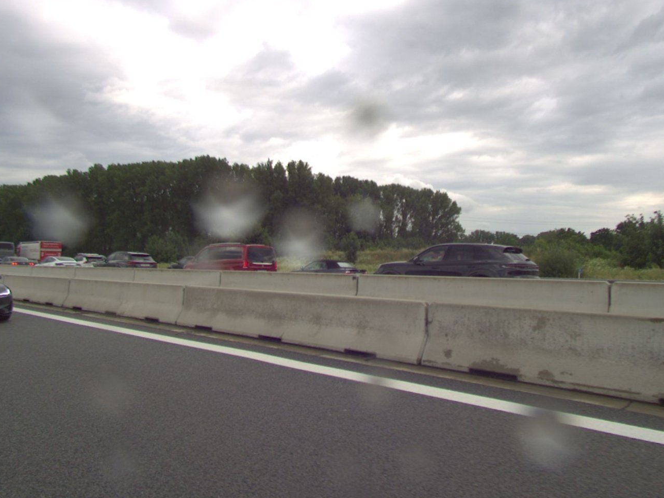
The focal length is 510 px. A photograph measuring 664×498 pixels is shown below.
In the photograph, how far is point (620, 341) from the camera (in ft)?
17.3

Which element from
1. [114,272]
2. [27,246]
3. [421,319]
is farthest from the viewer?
[27,246]

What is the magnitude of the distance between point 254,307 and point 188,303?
2.13 metres

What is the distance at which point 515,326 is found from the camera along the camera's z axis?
6000mm

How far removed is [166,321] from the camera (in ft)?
36.0

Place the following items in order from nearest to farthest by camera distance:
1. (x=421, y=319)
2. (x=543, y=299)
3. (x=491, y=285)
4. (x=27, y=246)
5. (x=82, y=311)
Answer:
1. (x=421, y=319)
2. (x=543, y=299)
3. (x=491, y=285)
4. (x=82, y=311)
5. (x=27, y=246)

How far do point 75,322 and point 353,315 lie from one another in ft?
23.7

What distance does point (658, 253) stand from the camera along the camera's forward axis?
4531 cm

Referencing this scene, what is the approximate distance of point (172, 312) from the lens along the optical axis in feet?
36.1

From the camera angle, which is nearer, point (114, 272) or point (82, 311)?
point (82, 311)

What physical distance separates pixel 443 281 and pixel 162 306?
20.6 feet

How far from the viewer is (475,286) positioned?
1114cm

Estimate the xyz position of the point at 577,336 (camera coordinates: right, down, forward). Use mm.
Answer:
(2657, 925, 5528)

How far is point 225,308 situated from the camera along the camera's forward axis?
9807 mm

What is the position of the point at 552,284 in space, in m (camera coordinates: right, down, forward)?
(4.34, 0.68, 10.03)

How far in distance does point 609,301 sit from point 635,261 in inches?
1870

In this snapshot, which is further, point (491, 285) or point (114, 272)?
point (114, 272)

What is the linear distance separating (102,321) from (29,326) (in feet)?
4.80

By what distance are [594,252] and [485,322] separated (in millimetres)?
56722

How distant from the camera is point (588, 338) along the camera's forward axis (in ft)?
17.8

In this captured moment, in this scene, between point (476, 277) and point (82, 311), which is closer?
point (476, 277)

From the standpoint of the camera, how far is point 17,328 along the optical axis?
10.8 meters

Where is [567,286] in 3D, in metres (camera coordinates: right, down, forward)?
(4.54, 0.71, 9.84)
